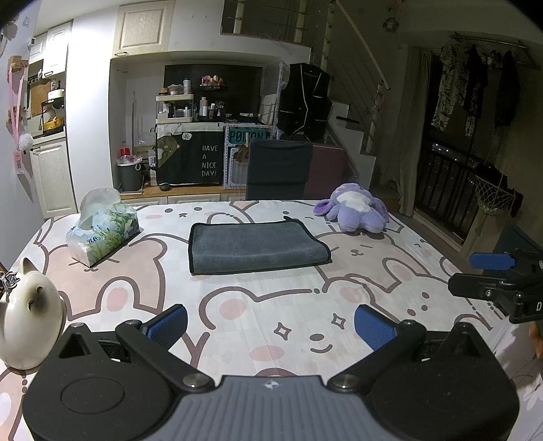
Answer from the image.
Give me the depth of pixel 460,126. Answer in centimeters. 173.0 centimeters
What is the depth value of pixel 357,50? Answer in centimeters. 178.8 centimeters
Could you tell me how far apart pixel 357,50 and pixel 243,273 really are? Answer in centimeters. 250.1 centimeters
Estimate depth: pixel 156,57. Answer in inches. 60.6 inches
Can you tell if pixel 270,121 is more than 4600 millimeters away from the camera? no
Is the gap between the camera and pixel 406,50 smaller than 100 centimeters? no
